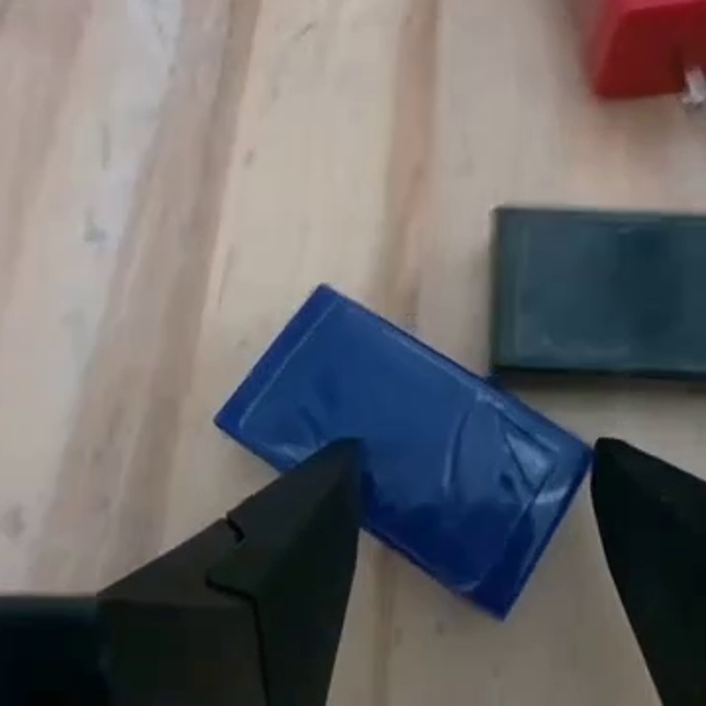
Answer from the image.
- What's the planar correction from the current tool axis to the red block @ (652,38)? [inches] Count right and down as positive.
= (1.4, -2.7)
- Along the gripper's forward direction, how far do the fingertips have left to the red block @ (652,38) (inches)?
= 1.5
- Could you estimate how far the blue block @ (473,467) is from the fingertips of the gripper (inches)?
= 0.5
